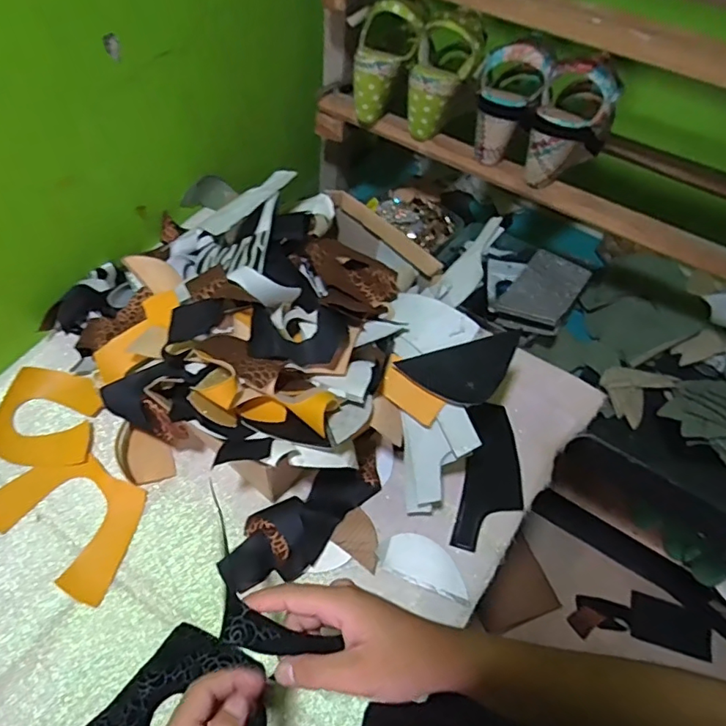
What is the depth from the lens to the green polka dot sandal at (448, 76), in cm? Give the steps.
Edges: (459, 15), (417, 141)
True size across the view ≈ 17.2 cm
Size in the image = √((459 - 417)² + (141 - 15)²) = 133 px
Focal length ≈ 530 px
Depth = focal length × true size / size in the image = 530 × 17.2 / 133 = 68.5 cm
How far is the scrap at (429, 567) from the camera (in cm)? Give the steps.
Edges: (379, 548), (466, 587)
True size across the view ≈ 9.8 cm
Size in the image = √((466 - 379)² + (587 - 548)²) = 95 px
Depth = focal length × true size / size in the image = 530 × 9.8 / 95 = 54.7 cm
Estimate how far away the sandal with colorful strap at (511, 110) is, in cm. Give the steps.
Edges: (545, 50), (476, 159)
True size across the view ≈ 16.1 cm
Size in the image = √((545 - 476)² + (159 - 50)²) = 129 px
Depth = focal length × true size / size in the image = 530 × 16.1 / 129 = 66.1 cm
